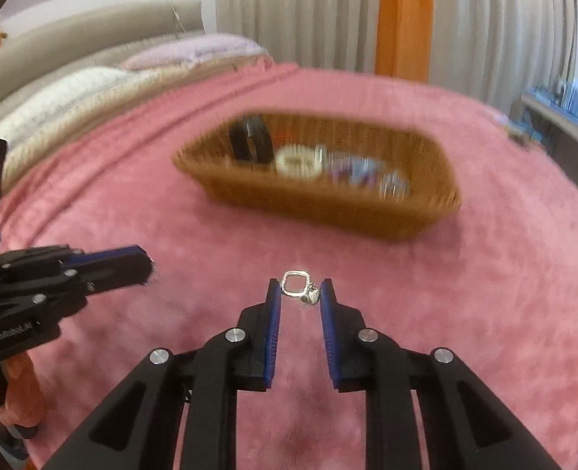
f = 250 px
Depth estimate for the spot at pixel (494, 317), please. Round it. Answer: ~15 centimeters
How far is the spot at pixel (371, 318) away from the spot at pixel (351, 182)? Round it. Answer: ~15 centimeters
So how far away from us is the spot at pixel (160, 237) in this picture? Round it. Answer: ~24 centimeters
What's farther from the viewpoint: the spot at pixel (351, 182) or the spot at pixel (348, 65)? Answer: the spot at pixel (348, 65)
Please compute the straight-line distance between the spot at pixel (154, 330) and the spot at pixel (348, 65). Round it. Answer: ~202 centimeters
How much more remote from the camera is the spot at pixel (154, 330) than the spot at pixel (230, 363)? Round it. Answer: ~9 centimeters
